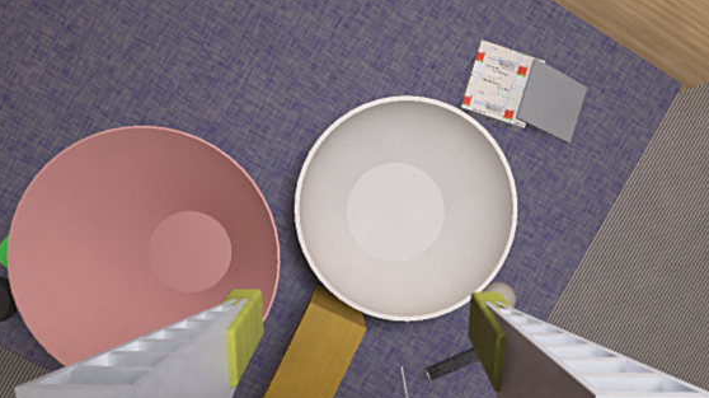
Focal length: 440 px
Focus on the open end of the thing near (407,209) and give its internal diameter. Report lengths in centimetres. roughly 22.9 cm
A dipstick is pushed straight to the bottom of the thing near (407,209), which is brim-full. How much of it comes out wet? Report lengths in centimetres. roughly 9.3 cm
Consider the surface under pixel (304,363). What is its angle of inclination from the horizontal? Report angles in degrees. roughly 0 degrees
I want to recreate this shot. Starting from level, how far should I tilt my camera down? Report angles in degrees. roughly 86 degrees
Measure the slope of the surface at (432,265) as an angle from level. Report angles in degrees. roughly 45 degrees
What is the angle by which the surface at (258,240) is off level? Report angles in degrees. roughly 60 degrees
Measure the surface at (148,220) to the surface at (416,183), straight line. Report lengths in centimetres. roughly 33.1 cm
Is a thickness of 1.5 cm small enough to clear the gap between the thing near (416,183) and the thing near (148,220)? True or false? true
